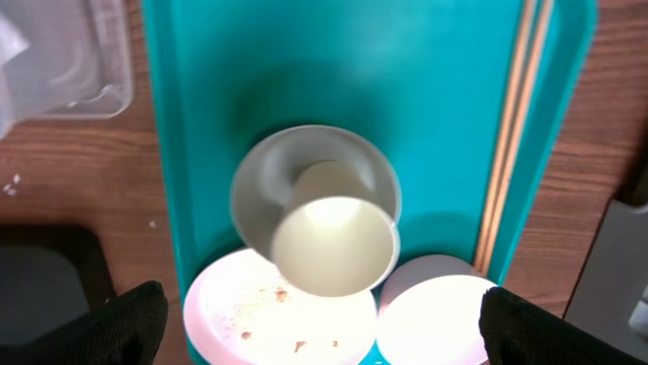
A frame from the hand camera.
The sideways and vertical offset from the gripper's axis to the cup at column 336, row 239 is 0.8cm to the right and 4.7cm down.
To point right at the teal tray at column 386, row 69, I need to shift 4.6cm to the right and 4.1cm up.
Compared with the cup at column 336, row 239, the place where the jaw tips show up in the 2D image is lower.
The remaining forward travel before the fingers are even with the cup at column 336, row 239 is 9.4cm.
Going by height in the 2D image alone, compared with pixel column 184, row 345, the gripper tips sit higher.
